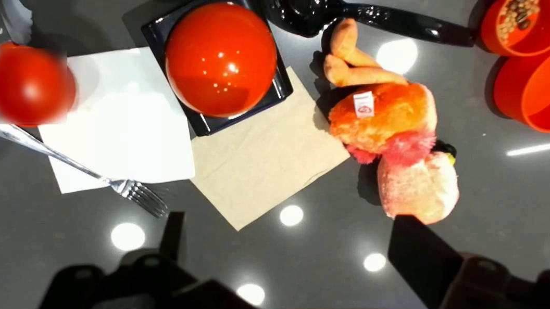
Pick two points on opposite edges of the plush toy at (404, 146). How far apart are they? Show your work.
Real size: about 21.4 cm
Edges: (331, 41), (449, 212)
Apparent size = sqrt((449 - 331)^2 + (212 - 41)^2) = 208 px
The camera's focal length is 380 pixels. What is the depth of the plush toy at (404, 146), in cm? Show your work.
Distance = focal length * real size / apparent size = 380 * 21.4 / 208 = 39.1 cm
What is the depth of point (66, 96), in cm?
37.7
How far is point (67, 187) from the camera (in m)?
0.453
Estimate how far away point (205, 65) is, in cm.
28.6
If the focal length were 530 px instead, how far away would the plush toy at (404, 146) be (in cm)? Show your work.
Distance = focal length * real size / apparent size = 530 * 21.4 / 208 = 54.5 cm
